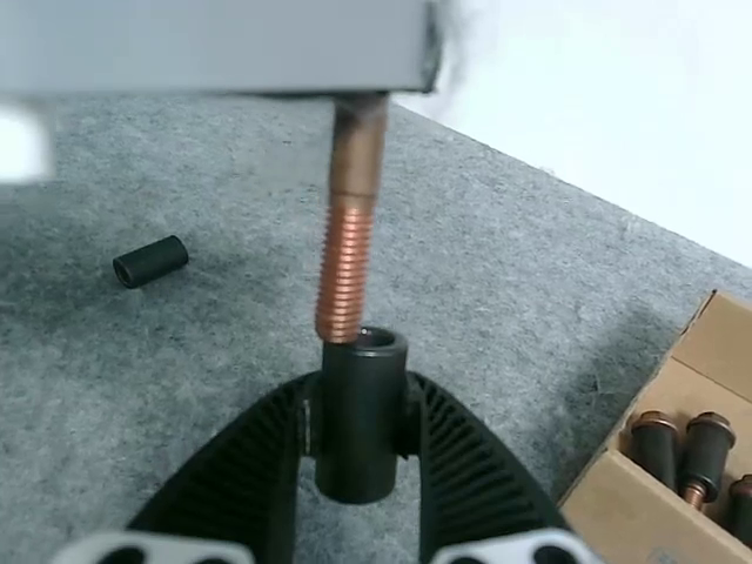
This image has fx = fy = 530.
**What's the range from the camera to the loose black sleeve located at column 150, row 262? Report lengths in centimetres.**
The loose black sleeve located at column 150, row 262 appears at a camera distance of 27.8 cm.

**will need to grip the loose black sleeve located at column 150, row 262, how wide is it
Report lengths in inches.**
The true width of the loose black sleeve located at column 150, row 262 is 0.7 in.

